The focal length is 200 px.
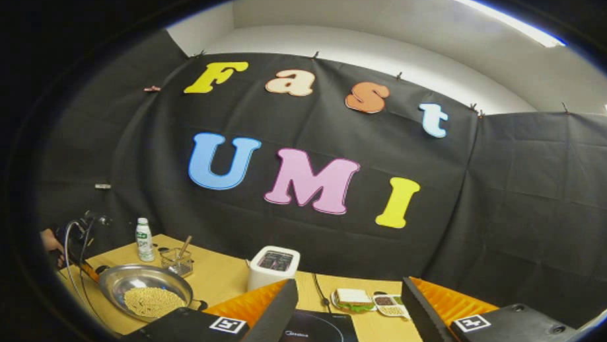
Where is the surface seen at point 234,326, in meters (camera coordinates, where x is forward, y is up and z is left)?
(0.057, -0.072, 0.038)

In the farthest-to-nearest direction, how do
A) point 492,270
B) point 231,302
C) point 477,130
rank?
point 477,130 > point 492,270 > point 231,302

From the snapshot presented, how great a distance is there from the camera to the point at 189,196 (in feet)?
2.843

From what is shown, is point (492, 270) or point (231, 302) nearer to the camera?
point (231, 302)

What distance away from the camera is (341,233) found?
2.642 ft

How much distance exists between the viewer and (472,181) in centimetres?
77.8

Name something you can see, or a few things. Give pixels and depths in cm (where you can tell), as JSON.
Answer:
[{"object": "pot", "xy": [117, 279]}, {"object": "sandwich", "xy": [351, 299], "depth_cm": 45.7}]

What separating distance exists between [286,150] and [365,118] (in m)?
0.383

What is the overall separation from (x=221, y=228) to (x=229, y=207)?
0.406 ft

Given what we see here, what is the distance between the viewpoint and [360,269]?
2.587 feet

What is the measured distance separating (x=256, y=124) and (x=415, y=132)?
742 millimetres

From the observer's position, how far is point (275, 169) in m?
0.854

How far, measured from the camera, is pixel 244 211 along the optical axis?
0.843m

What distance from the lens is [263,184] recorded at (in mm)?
850

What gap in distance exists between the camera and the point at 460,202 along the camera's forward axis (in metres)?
0.777

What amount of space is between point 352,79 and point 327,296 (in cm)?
106.8

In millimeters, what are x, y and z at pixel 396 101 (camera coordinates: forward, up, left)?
(858, 419, -424)
